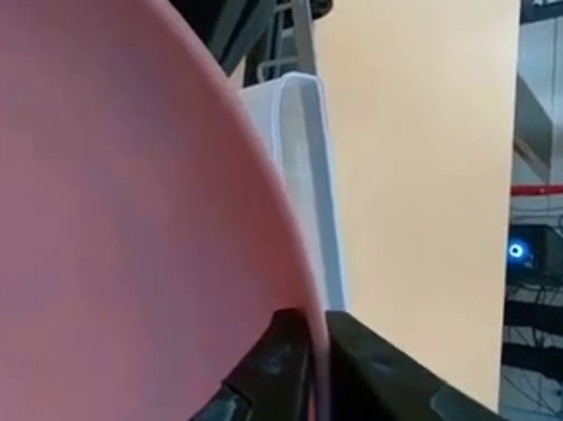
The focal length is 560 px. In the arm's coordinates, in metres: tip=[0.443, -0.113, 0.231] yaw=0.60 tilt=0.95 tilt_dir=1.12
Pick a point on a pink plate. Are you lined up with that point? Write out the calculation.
Pink plate: at (2, 266)
Going straight down, the gripper lands at: (154, 331)
Offset right in the image: about -0.021 m
Offset up in the image: about 0.016 m
Image right, in the arm's axes = (cos(yaw), sin(yaw)) = (cos(0.60), sin(0.60)) = (0.825, 0.565)
Image up, in the arm's axes = (-sin(yaw), cos(yaw)) = (-0.565, 0.825)
Move = offset right * image right + offset up * image up = -0.021 * (0.825, 0.565) + 0.016 * (-0.565, 0.825) = (-0.026, 0.001) m
New position = tip + move = (0.443, -0.113) + (-0.026, 0.001) = (0.417, -0.112) m
Length of the move = sqrt((-0.026)^2 + 0.001^2) = 0.026 m
Lined up (within 0.02 m)? 0.026 >= 0.02, so no
